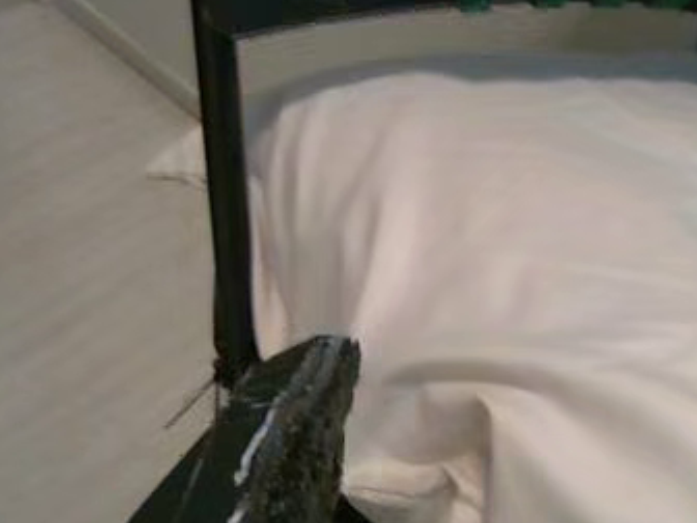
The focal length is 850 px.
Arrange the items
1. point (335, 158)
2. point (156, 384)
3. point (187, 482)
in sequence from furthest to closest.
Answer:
point (156, 384) > point (335, 158) > point (187, 482)

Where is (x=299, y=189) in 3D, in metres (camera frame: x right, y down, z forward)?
(-0.023, -0.035, 0.414)

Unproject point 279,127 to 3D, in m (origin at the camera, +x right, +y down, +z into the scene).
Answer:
(-0.036, -0.071, 0.450)

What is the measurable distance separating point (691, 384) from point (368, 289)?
0.134 meters

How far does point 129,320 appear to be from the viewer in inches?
40.30

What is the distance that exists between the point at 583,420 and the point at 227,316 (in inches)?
9.72

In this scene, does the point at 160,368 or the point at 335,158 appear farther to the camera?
the point at 160,368

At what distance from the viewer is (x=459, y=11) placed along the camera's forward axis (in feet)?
1.317

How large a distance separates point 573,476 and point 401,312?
0.098 meters

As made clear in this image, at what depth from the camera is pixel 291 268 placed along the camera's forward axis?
1.355ft

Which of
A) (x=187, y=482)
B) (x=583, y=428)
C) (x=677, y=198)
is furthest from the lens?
(x=677, y=198)

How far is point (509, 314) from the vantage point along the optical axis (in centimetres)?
30.0

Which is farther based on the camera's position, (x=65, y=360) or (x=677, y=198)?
(x=65, y=360)

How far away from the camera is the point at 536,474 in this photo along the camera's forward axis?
0.863 ft

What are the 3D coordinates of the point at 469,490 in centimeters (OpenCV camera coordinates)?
(4.3, 8.0, 29.3)

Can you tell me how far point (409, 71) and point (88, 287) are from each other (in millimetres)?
712

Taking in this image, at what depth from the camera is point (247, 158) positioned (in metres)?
0.462

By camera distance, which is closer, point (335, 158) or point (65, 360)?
point (335, 158)

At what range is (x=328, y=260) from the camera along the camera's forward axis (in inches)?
14.91

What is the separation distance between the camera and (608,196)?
1.111 feet

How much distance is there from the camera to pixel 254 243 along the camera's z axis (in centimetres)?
45.3

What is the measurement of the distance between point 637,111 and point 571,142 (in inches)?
2.00

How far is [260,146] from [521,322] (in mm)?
210
